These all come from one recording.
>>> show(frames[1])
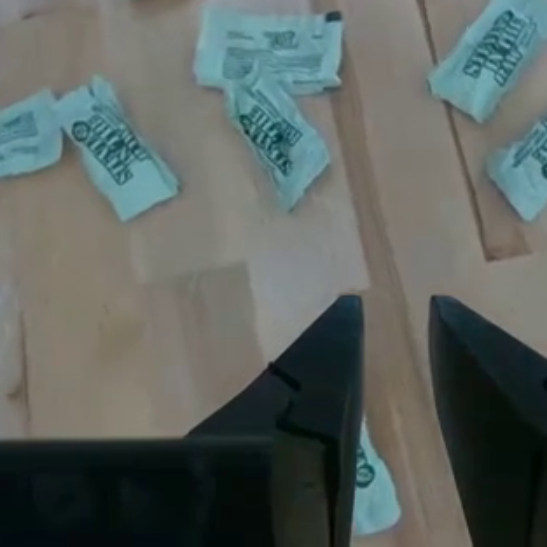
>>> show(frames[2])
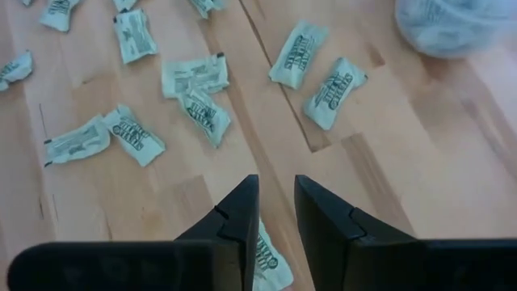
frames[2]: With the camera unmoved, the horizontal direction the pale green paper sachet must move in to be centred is right.
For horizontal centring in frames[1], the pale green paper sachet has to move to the right.
